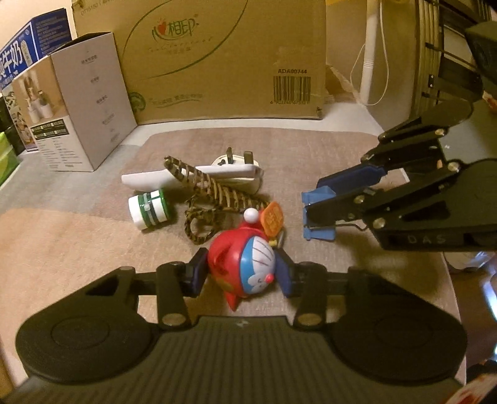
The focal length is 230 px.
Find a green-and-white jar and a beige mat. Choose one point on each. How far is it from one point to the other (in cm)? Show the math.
Green-and-white jar: pixel (149, 209), depth: about 18.6 cm
Beige mat: pixel (93, 242), depth: about 19.3 cm
Offset in the image plane: about 7.7 cm
Depth offset = 19.3 - 18.6 = 0.7 cm
Distance = sqrt(offset in the image plane^2 + depth offset^2) = sqrt(7.7^2 + 0.7^2) = 7.7 cm
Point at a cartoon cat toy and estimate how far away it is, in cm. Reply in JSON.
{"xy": [245, 264], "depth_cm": 12.8}
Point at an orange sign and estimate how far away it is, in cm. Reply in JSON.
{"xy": [272, 217], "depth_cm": 16.0}
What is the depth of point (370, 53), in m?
0.572
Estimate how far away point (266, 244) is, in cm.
14.0
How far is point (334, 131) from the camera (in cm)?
30.4
